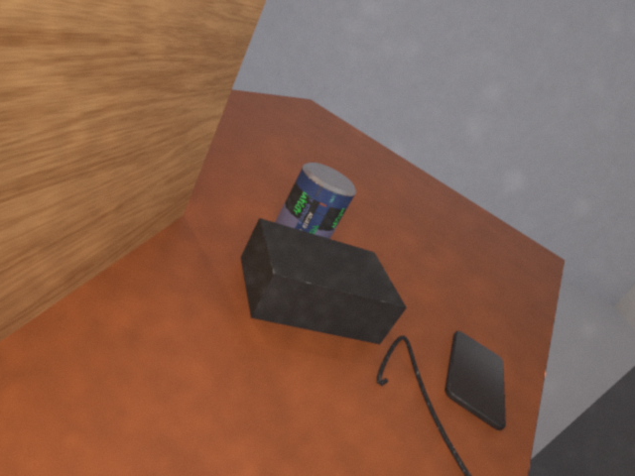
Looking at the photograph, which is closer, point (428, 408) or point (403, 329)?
point (428, 408)

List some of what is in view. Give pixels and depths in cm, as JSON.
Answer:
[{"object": "box", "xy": [317, 284], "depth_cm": 45.6}, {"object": "phone", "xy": [476, 380], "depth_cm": 54.3}, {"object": "can", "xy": [317, 200], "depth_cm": 55.5}]

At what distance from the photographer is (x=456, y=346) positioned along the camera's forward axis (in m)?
0.587

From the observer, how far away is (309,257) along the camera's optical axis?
492 millimetres

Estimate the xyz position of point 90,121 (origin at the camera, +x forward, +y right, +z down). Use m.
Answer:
(0.279, -0.140, -0.072)

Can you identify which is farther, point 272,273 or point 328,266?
point 328,266

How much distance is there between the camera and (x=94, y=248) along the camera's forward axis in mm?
375

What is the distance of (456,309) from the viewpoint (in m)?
0.696

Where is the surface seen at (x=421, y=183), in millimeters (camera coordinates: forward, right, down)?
(1235, 270, -141)

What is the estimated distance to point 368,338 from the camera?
51.5 centimetres

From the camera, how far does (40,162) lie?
0.831 feet

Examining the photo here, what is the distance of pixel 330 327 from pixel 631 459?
0.820 metres

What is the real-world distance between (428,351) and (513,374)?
13.6 centimetres

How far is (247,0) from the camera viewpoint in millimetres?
408

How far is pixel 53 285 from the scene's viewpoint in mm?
340

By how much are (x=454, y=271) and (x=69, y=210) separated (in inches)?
25.95

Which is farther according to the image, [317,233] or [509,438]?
[317,233]

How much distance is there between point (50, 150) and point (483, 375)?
19.96 inches
